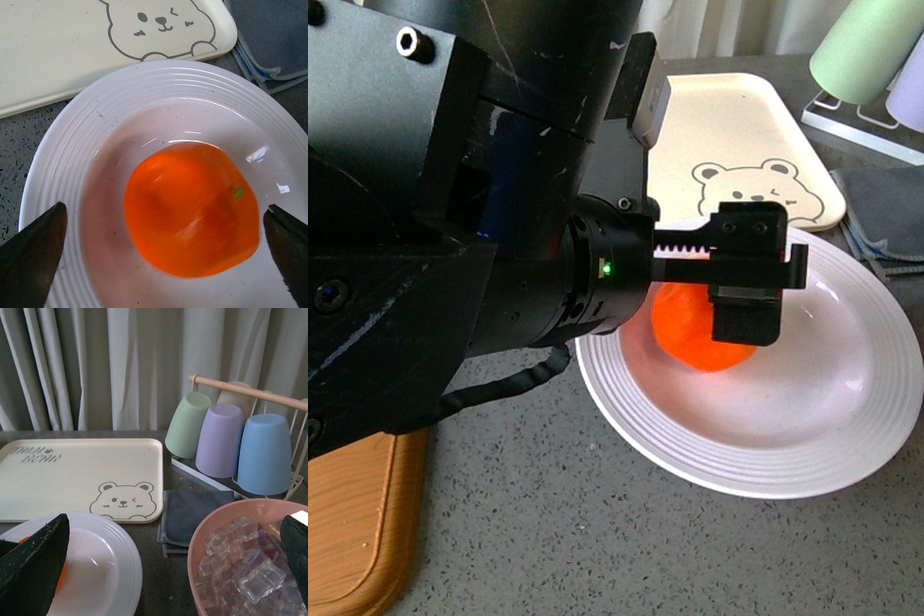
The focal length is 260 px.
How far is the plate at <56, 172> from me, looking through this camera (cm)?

13.4 centimetres.

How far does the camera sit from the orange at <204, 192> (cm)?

I'd say 12.6 centimetres.

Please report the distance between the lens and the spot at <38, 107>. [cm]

Maybe 17.3 centimetres.

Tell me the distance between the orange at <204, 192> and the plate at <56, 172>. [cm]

Close to 7.7 centimetres.

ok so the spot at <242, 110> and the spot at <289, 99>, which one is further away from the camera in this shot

the spot at <289, 99>

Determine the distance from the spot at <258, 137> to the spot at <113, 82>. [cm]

Looks like 12.0 centimetres.

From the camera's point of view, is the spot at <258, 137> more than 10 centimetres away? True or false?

True

